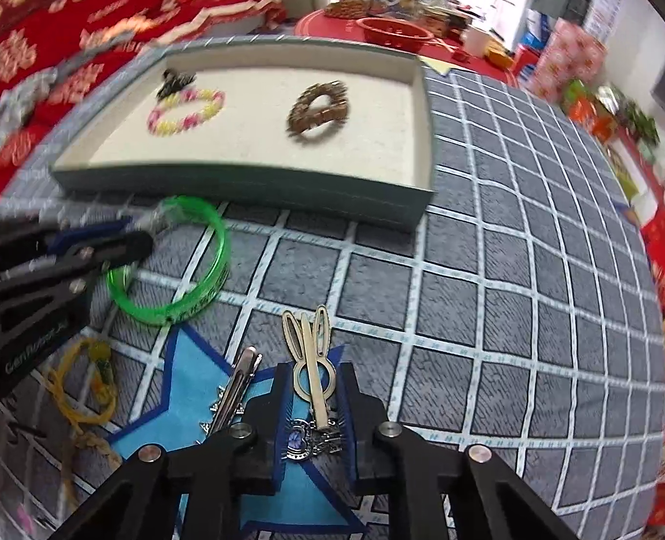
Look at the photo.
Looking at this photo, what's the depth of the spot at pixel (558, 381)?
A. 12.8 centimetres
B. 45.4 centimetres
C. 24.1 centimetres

A

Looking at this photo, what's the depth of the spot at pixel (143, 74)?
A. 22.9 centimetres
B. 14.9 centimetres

A

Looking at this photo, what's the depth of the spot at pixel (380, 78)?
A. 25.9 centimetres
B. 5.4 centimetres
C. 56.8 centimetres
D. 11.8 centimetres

A

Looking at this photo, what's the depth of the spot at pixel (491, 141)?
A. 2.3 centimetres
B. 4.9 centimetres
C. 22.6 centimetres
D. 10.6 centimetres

C

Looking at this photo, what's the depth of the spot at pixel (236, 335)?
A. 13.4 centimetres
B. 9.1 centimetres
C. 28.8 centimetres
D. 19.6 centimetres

A

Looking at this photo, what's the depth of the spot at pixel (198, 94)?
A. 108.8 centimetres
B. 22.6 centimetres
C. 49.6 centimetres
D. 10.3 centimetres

B

